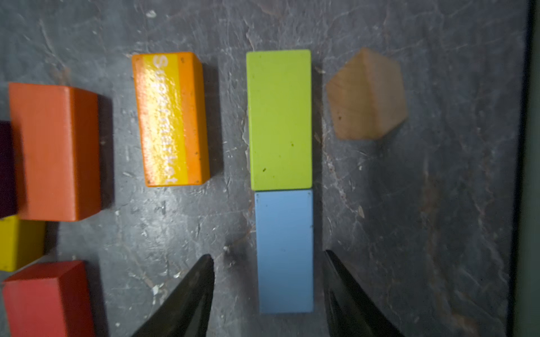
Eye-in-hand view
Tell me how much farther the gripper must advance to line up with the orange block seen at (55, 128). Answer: 2.1 centimeters
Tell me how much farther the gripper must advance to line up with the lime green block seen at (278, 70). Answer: 3.1 centimeters
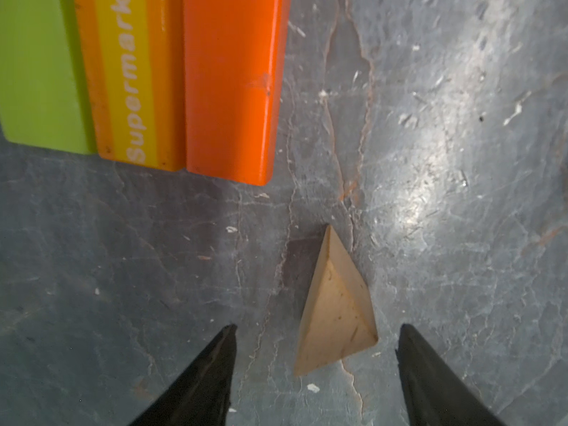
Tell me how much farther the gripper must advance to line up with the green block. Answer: 2.4 centimeters
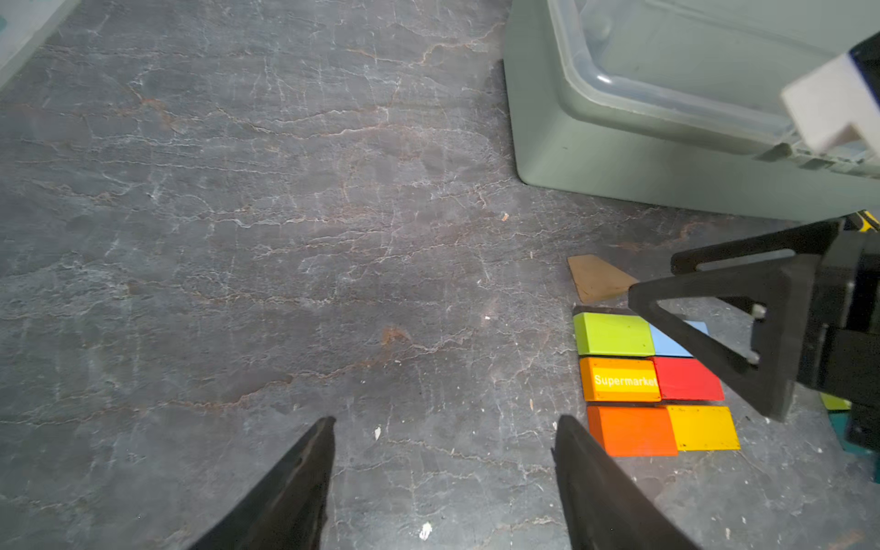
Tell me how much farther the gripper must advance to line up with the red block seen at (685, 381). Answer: 11.7 centimeters
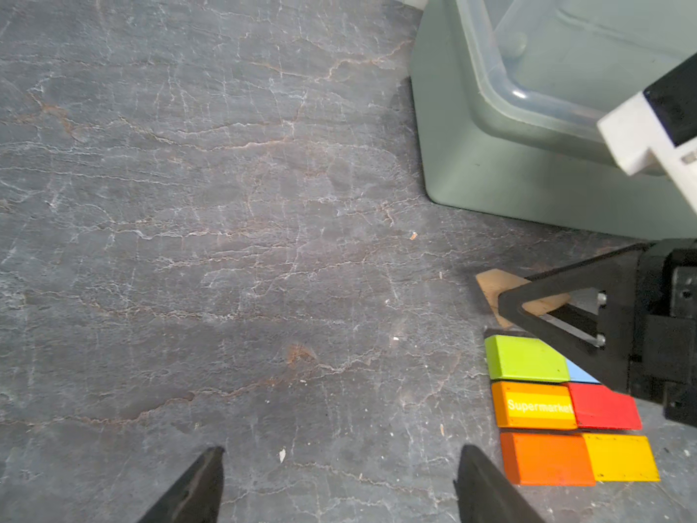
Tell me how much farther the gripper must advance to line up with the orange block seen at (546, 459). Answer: 8.8 centimeters
